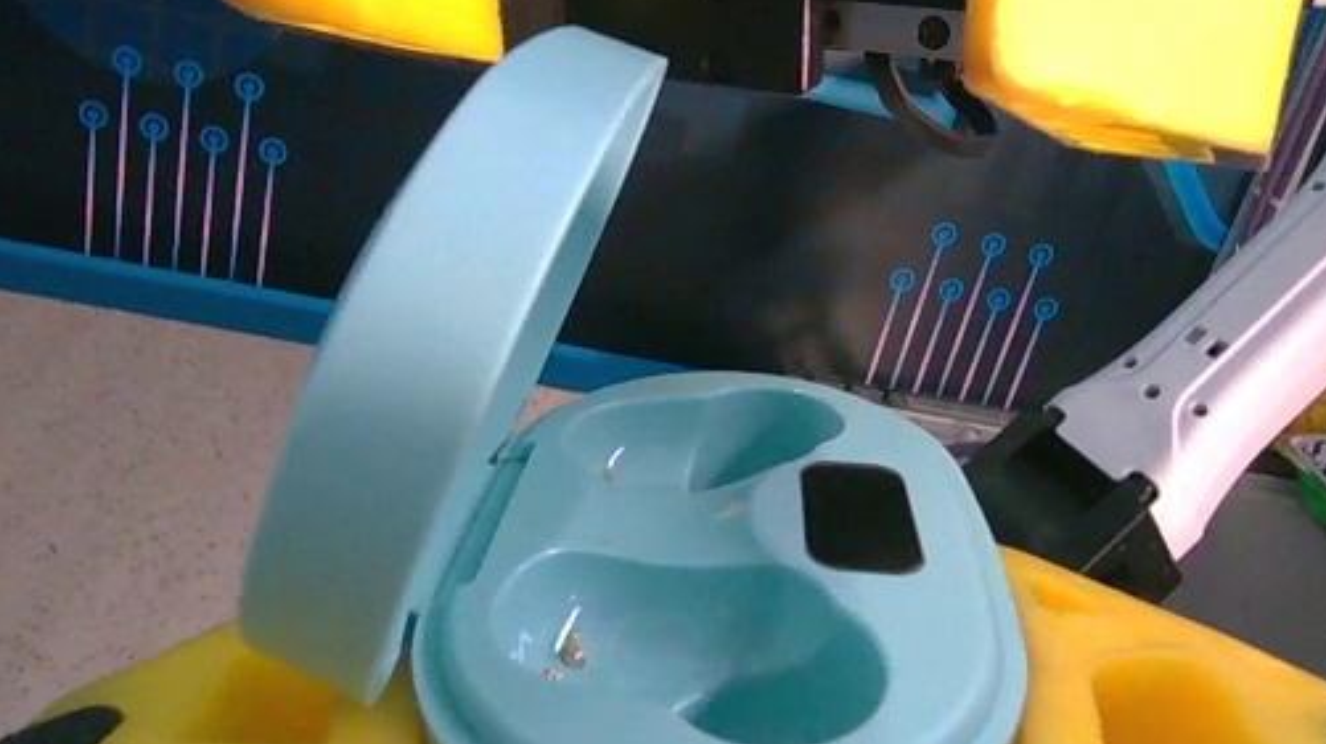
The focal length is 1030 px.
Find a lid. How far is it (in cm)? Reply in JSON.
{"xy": [464, 276], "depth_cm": 6.4}
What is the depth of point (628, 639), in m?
0.068
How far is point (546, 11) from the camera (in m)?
0.194
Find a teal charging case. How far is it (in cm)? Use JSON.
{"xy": [700, 607], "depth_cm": 7.0}
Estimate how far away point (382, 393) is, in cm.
6.0
